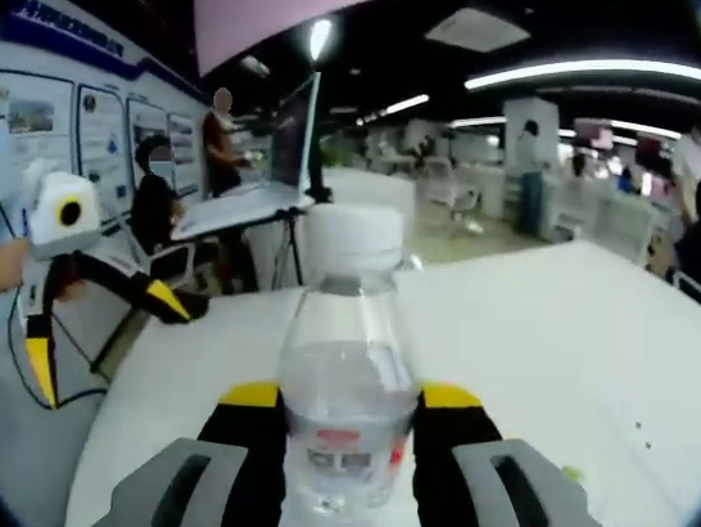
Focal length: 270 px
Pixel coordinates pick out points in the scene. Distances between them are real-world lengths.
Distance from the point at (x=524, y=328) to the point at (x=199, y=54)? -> 1.00 m
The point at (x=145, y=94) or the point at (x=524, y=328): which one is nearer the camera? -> the point at (x=524, y=328)
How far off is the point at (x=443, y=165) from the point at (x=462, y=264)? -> 2.54 m
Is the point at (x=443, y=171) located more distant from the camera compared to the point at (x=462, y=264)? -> yes
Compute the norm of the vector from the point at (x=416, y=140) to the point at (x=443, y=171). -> 2.66 m
